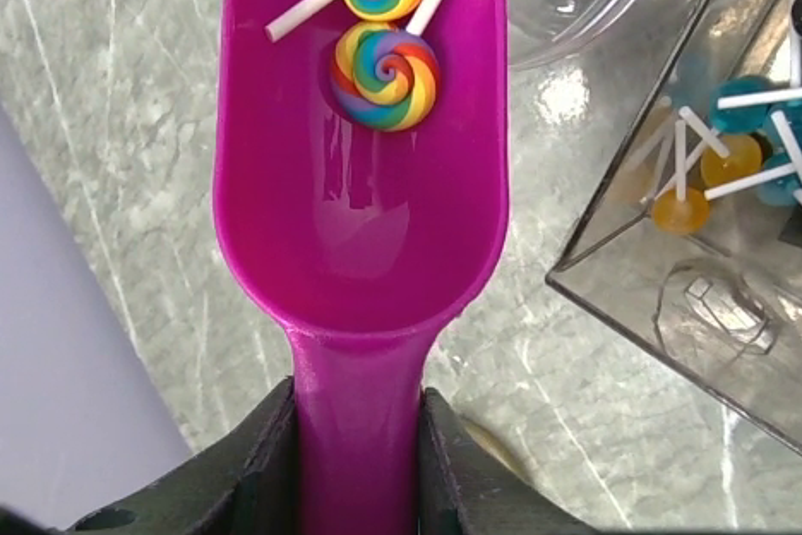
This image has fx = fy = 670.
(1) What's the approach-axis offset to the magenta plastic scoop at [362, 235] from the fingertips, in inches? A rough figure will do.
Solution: 1 in
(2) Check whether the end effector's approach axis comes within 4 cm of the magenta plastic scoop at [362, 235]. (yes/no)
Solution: yes
